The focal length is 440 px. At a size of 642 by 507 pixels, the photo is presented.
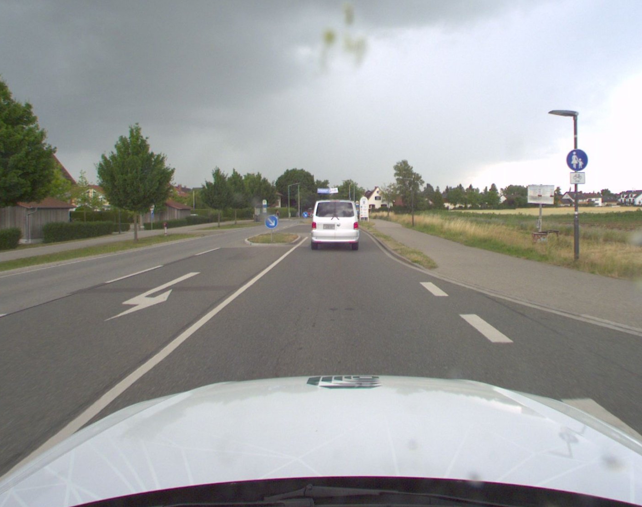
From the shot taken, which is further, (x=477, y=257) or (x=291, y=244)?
(x=291, y=244)

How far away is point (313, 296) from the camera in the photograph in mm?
7966

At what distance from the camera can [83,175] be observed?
57901 millimetres

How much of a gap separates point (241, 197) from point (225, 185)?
23.1 ft

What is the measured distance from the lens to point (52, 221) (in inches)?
1270

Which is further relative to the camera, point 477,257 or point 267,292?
point 477,257

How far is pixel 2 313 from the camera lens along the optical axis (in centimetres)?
721

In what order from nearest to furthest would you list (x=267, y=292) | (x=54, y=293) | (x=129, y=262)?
(x=267, y=292) < (x=54, y=293) < (x=129, y=262)

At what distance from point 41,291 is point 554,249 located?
1438 cm

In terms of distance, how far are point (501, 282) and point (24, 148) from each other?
16467 mm

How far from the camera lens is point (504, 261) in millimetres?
12848

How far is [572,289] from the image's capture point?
327 inches

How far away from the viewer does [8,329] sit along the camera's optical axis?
6.22 m

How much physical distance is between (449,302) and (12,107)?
695 inches

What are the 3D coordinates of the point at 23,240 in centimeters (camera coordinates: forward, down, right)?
(3004, -95, -1954)

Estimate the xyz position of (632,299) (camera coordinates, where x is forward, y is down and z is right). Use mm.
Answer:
(7330, 751, 5250)

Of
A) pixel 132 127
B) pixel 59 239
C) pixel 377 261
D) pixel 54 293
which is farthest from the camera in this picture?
pixel 59 239

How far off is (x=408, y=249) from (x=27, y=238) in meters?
26.6

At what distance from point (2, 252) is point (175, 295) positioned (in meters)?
21.2

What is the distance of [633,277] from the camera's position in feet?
31.3

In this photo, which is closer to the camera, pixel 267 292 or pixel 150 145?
pixel 267 292

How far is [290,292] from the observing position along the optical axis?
8457 mm

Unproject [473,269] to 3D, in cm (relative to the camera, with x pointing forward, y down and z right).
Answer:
(1132, 38, 397)
